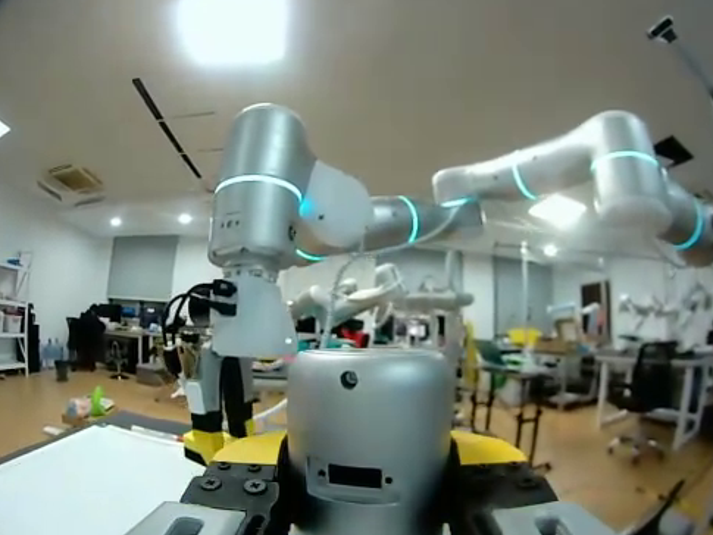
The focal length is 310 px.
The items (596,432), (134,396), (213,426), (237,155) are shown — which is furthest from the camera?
(134,396)

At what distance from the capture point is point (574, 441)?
1.872m

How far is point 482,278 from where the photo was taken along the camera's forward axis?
4515 millimetres

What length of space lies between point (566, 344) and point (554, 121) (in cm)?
277.5

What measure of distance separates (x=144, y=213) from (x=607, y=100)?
5.766 metres

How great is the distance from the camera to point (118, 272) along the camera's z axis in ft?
14.392

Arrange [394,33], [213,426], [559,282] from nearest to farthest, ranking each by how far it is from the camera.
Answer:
[213,426] → [394,33] → [559,282]

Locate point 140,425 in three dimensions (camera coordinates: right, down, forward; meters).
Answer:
(-0.414, 0.279, 0.425)

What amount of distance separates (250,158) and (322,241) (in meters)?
0.136

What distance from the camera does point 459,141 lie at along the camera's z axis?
254.7 cm

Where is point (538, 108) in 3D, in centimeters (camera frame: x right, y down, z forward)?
(134.1, -126.2, 184.9)

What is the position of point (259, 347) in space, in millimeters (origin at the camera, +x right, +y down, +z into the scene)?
(-88, 70, 263)

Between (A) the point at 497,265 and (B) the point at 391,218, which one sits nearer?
(B) the point at 391,218

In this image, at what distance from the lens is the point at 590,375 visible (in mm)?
3110

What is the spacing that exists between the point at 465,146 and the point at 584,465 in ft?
9.269

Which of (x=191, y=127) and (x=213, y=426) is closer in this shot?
(x=213, y=426)

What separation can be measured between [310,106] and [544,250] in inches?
161.50

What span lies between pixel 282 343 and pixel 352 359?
0.225m

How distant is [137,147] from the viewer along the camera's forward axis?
245.4 cm

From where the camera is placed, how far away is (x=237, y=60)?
166.6cm

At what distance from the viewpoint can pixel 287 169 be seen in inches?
12.44

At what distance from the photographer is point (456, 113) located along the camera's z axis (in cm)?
218.0

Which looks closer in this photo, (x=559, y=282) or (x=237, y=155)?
(x=237, y=155)
